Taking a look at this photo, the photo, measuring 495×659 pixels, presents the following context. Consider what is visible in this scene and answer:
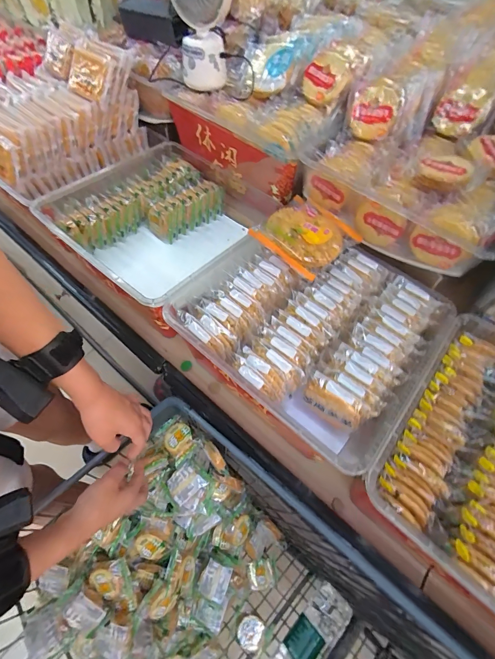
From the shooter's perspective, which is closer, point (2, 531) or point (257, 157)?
point (2, 531)

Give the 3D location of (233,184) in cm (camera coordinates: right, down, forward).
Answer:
(-2.8, -27.6, 57.2)

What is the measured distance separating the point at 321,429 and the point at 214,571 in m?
0.34

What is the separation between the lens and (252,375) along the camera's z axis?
0.35m

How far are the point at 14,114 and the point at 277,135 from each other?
0.43m

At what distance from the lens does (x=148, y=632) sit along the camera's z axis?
467mm

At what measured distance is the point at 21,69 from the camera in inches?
22.89

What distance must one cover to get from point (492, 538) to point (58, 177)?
0.80 m

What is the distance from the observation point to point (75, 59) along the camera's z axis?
0.54 metres

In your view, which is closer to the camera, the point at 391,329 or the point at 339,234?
the point at 391,329

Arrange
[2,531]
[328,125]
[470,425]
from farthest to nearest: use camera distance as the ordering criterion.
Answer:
[328,125]
[470,425]
[2,531]

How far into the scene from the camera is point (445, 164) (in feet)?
1.32

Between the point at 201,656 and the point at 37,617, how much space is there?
26.2cm

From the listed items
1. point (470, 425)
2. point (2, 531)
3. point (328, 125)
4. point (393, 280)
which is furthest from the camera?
point (328, 125)

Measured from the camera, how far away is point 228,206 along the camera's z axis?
60.6 cm

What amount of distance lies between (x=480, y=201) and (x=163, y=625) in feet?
2.55

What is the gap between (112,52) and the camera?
0.53 m

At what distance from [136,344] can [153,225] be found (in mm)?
221

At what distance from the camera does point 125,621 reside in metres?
0.43

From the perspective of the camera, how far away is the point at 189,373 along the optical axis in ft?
1.63

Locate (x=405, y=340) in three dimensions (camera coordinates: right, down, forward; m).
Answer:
(0.205, 0.015, 0.389)

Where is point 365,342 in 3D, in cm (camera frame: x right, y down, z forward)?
(15.1, 1.7, 38.3)

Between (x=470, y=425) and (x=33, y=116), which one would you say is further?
(x=33, y=116)
